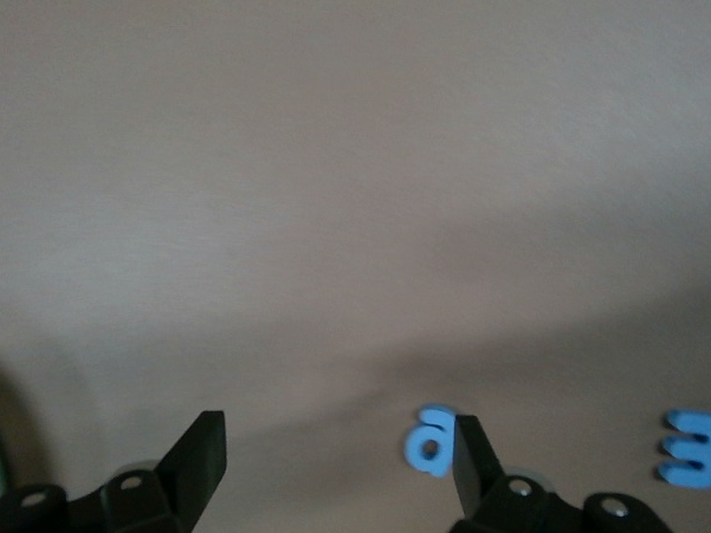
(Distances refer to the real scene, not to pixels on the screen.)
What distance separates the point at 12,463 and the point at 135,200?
16.3cm

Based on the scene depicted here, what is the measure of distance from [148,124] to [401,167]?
0.431ft

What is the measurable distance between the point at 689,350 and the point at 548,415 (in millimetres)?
76

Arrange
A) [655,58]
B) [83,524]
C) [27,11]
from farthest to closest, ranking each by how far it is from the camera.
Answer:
[27,11] → [655,58] → [83,524]

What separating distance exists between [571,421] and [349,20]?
0.750ft

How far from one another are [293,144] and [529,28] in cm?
12.6

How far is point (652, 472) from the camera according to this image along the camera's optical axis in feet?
0.741

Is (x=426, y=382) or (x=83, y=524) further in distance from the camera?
(x=426, y=382)

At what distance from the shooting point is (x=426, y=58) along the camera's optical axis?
22.2 cm

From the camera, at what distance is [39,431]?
0.254 metres

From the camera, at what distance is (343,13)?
0.224 meters

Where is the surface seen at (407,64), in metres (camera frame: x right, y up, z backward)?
(0.026, 0.099, -0.223)

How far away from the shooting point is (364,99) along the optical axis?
0.226 m

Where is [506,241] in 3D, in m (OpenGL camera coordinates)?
(0.075, 0.012, -0.224)

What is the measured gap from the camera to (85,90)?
23.9 centimetres

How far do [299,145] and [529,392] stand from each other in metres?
0.170

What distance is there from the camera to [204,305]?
0.790 ft

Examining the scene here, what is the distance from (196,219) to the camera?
0.780ft

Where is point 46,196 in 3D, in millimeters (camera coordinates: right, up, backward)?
(-163, 37, -245)

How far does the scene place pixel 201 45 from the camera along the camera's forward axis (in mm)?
231

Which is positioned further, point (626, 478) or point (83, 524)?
point (626, 478)

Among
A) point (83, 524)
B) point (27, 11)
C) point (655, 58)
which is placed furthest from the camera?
point (27, 11)
